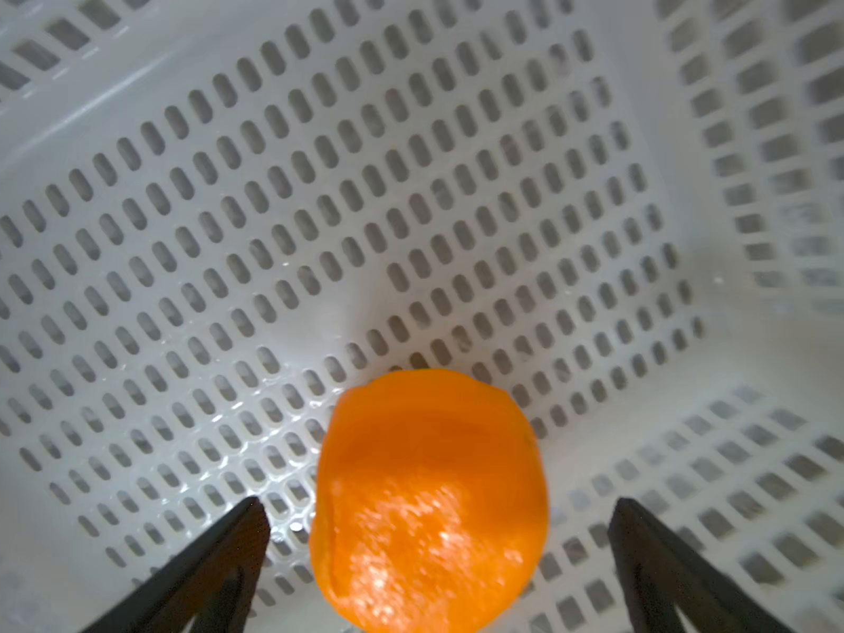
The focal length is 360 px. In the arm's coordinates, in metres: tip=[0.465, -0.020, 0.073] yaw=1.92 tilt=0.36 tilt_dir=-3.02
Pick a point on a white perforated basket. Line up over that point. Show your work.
White perforated basket: pixel (613, 205)
Where the gripper would land: (429, 436)
Gap right in the image ~ 0.069 m
Gap up in the image ~ 0.084 m
Image right, in the arm's axes = (cos(yaw), sin(yaw)) = (cos(1.92), sin(1.92)) = (-0.342, 0.940)
Image up, in the arm's axes = (-sin(yaw), cos(yaw)) = (-0.940, -0.342)
Move = gap right * image right + gap up * image up = 0.069 * (-0.342, 0.940) + 0.084 * (-0.940, -0.342) = (-0.103, 0.036) m
New position = tip + move = (0.465, -0.020) + (-0.103, 0.036) = (0.362, 0.016) m
Length of the move = sqrt((-0.103)**2 + 0.036**2) = 0.109 m
Lined up to begin with (within 0.02 m)? 0.109 >= 0.02, so no
